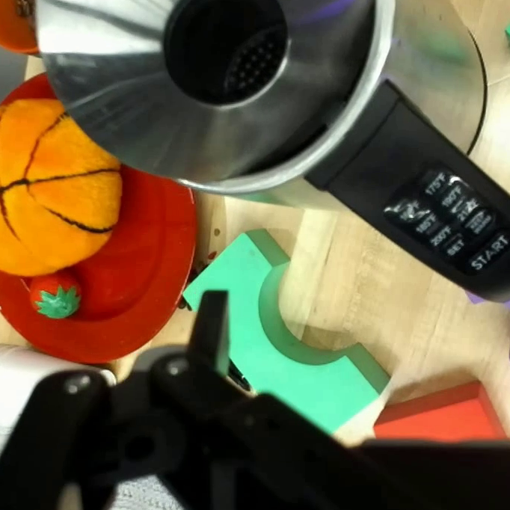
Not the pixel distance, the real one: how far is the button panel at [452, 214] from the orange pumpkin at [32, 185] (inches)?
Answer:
It's about 12.6 in.
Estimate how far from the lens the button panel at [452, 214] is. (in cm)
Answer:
Estimated at 19.0 cm.
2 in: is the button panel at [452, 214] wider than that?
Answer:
nope
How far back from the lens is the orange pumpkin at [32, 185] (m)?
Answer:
I'd say 0.400 m.
